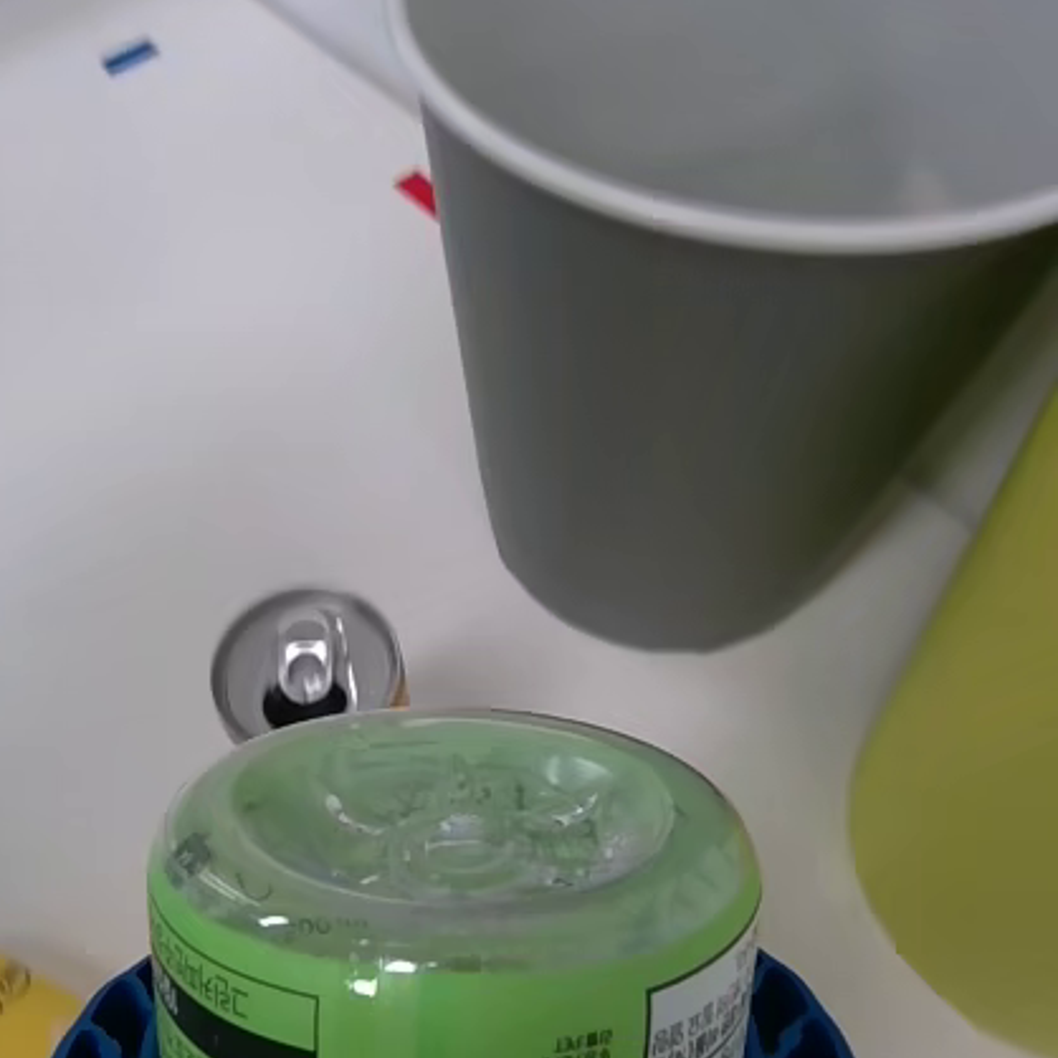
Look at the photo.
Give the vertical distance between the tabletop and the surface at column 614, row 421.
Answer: 140 millimetres
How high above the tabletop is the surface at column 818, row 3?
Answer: 164 millimetres
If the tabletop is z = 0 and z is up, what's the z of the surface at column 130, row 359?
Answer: 0 millimetres
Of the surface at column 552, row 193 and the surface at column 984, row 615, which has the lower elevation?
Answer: the surface at column 984, row 615
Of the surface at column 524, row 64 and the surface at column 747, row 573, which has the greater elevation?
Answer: the surface at column 524, row 64
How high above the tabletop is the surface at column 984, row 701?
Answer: 133 millimetres
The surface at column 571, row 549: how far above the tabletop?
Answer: 50 millimetres
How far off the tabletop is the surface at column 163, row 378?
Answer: 0 millimetres
